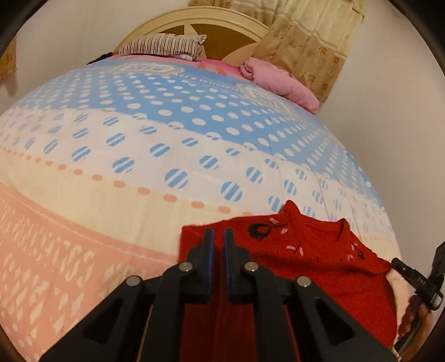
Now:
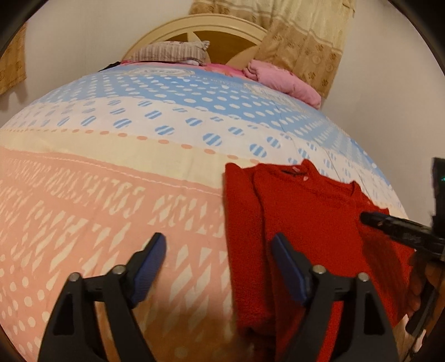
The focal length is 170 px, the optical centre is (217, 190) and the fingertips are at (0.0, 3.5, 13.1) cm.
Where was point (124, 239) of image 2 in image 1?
[80, 308]
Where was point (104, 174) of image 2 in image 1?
[57, 232]
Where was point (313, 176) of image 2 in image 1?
[295, 227]
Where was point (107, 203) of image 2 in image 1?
[63, 268]
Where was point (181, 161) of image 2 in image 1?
[134, 214]
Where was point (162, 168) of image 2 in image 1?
[113, 226]
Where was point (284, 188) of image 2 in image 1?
[254, 250]
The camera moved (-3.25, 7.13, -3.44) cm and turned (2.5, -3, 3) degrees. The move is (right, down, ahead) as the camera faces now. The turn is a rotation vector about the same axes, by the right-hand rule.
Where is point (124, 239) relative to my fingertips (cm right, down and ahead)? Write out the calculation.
Same point in image 1: (80, 308)
Lens distortion: too large to triangulate
Depth by eye ≈ 11.6 cm
Right of the camera ≈ -7.4 cm
Down from the camera ≈ 3.8 cm
From the fingertips = (right, down, depth) - fingertips = (-7.4, 3.8, 11.6) - (0.0, 3.5, 13.1) = (-7.4, 0.3, -1.5) cm
Would the fingertips close on that exact spot? no
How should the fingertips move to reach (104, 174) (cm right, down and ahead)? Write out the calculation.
Same point in image 1: (57, 232)
Lens distortion: too large to triangulate
Depth by eye ≈ 15.2 cm
Right of the camera ≈ -12.0 cm
Down from the camera ≈ -1.7 cm
From the fingertips = (right, down, depth) - fingertips = (-12.0, -1.7, 15.2) - (0.0, 3.5, 13.1) = (-12.0, -5.2, 2.1) cm
Would the fingertips close on that exact spot? no
